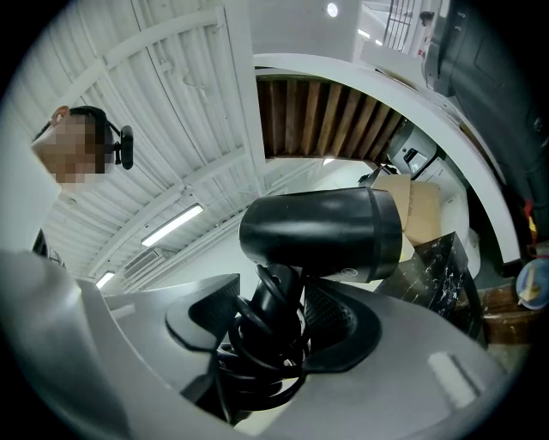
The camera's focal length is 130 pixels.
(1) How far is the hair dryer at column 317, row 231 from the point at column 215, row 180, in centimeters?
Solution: about 232.9 cm
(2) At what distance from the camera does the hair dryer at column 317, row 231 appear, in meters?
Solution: about 0.075 m
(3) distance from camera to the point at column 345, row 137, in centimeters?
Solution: about 172.5 cm
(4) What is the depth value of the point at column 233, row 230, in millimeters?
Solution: about 3006 mm
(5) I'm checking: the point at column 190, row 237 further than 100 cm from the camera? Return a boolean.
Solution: true
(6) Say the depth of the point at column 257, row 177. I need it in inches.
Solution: about 87.4 in
